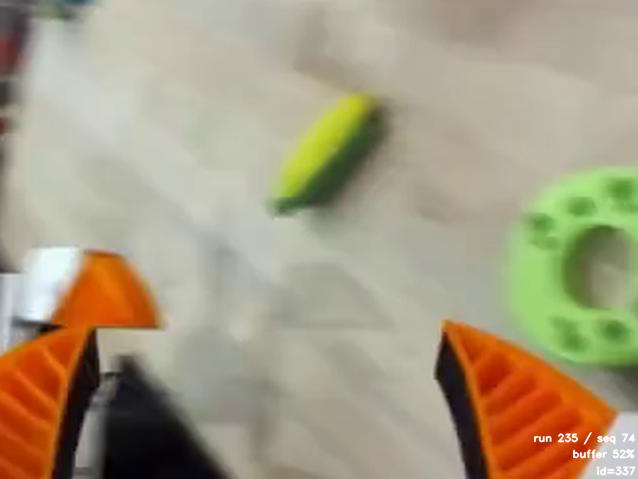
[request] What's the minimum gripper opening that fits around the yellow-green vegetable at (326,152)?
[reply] 42 millimeters
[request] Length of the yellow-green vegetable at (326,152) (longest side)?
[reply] 92 millimeters
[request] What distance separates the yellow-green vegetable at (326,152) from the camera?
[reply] 443 millimeters
